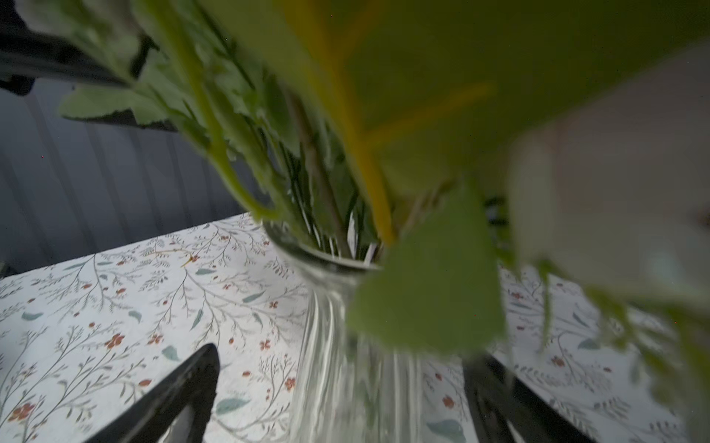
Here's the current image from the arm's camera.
[request] closer to camera: the spot at pixel [502, 406] or the spot at pixel [246, 353]?
[reply] Closer: the spot at pixel [502, 406]
[request] Please identify which of the spot at pixel [270, 424] and the spot at pixel [58, 365] is nearest the camera.
[reply] The spot at pixel [270, 424] is in front.
[request] which one is more distant the spot at pixel [299, 324] or the spot at pixel [267, 410]
[reply] The spot at pixel [299, 324] lies farther out.
[request] i need the depth for the spot at pixel [53, 400]
I need it in cm.
[reply] Estimated at 23.7 centimeters.
[request] Give me the direct distance from the spot at pixel [502, 406] to the spot at pixel [299, 324]. I need it in cm.
[reply] Looks like 28.5 centimeters.
[request] How far is the spot at pixel [58, 365] located from the spot at pixel [246, 353]? I need it in cm.
[reply] Straight line: 19.6 centimeters.
